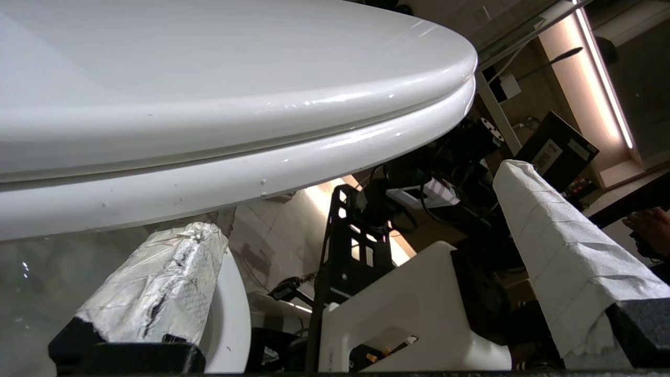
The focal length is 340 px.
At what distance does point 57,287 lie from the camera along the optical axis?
1.407ft

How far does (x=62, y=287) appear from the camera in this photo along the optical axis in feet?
1.415

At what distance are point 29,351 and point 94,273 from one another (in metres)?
0.107

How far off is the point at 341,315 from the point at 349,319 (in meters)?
0.021

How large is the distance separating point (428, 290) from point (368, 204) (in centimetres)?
33.5

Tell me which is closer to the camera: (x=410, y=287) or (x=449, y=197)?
(x=410, y=287)

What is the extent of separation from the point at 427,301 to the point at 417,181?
0.301m

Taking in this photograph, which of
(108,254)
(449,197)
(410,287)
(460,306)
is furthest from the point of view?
(449,197)

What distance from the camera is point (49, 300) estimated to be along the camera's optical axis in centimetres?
41.9

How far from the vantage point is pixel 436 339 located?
319 millimetres

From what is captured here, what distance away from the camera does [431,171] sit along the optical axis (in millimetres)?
601

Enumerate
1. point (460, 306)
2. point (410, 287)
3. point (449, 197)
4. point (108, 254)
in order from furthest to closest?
point (449, 197)
point (108, 254)
point (410, 287)
point (460, 306)

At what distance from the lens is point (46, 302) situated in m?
0.416

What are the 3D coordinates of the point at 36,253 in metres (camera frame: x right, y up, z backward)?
(-0.384, -0.078, -0.433)

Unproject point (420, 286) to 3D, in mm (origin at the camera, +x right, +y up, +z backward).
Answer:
(92, -102, -375)

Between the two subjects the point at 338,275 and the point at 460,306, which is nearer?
the point at 460,306

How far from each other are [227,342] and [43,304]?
24.1 cm

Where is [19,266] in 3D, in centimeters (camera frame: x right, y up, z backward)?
(-39.0, -9.0, -41.6)

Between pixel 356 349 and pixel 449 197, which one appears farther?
pixel 449 197

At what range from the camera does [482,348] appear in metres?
0.290

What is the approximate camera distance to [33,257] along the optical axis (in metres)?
0.428

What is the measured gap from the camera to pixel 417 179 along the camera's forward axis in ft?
2.025

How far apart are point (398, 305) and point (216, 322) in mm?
211
